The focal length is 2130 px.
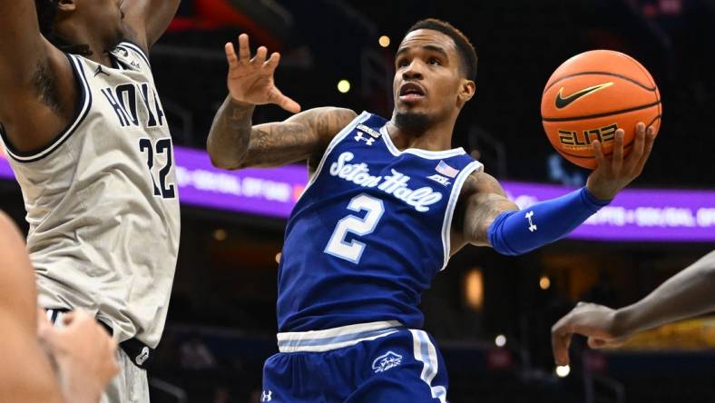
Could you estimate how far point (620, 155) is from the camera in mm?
7375

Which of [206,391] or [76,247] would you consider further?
[206,391]

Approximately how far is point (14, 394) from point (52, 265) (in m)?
3.10

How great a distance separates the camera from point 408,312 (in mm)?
8523

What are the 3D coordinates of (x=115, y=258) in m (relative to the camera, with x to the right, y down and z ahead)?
(-0.75, 0.18, 6.62)

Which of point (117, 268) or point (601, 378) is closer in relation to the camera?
point (117, 268)

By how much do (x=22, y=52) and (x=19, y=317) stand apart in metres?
2.63

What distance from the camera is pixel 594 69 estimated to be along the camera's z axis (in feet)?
26.2

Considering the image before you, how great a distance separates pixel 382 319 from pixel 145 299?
1765 mm

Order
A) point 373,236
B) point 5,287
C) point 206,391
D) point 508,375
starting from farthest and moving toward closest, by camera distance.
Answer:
point 508,375 > point 206,391 > point 373,236 > point 5,287

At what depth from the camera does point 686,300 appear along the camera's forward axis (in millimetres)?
7027

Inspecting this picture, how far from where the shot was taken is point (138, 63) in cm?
757

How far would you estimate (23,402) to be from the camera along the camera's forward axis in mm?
3395

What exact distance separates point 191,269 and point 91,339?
33.1 meters

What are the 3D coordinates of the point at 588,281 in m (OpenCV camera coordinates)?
(4.75, 1.65, 43.91)

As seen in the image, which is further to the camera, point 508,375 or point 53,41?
point 508,375

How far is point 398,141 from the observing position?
9.33 m

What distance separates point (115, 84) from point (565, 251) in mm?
26575

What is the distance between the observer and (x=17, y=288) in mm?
3465

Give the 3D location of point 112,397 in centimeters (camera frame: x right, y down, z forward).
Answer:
(-75, 60, 657)

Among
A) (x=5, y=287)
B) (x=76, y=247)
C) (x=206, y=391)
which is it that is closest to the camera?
(x=5, y=287)

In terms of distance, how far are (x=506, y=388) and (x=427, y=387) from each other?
17548 millimetres

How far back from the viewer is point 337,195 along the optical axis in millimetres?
8828
